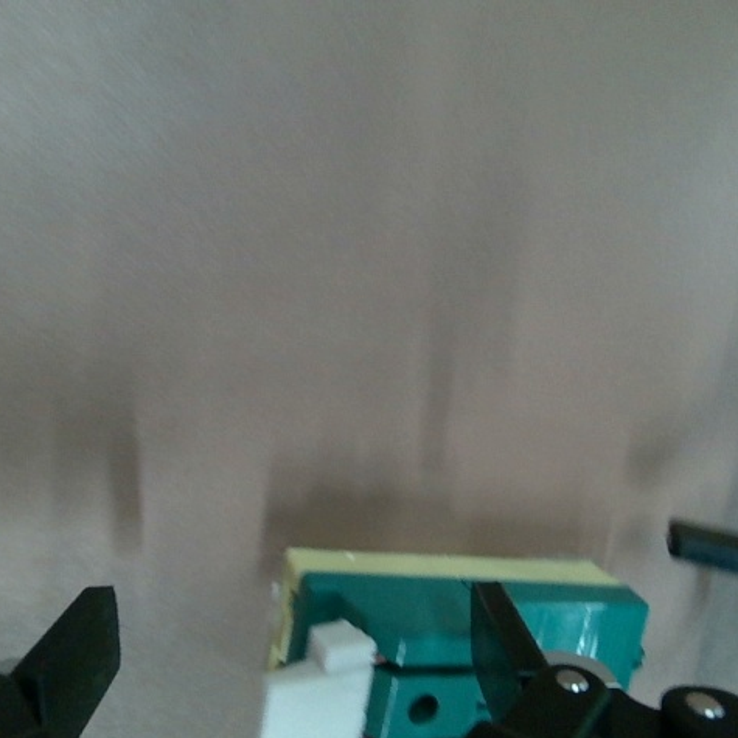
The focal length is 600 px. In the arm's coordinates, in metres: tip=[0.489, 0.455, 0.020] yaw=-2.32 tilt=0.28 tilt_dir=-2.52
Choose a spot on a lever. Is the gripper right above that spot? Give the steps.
Lever: pixel (317, 701)
Where the gripper would land: (289, 580)
Offset right in the image ≈ 0.001 m
Offset up in the image ≈ -0.017 m
Image right, in the arm's axes = (cos(yaw), sin(yaw)) = (cos(-2.32), sin(-2.32)) = (-0.681, -0.732)
Image up, in the arm's axes = (-sin(yaw), cos(yaw)) = (0.732, -0.681)
Move = offset right · image right + offset up · image up = 0.001 · (-0.681, -0.732) + (-0.017) · (0.732, -0.681) = (-0.013, 0.011) m
Target = tip + move = (0.489, 0.455) + (-0.013, 0.011) = (0.476, 0.466) m
Distance to move = √((-0.013)² + 0.011²) = 0.017 m
Lined up (within 0.02 m)? 0.017 < 0.02, so yes
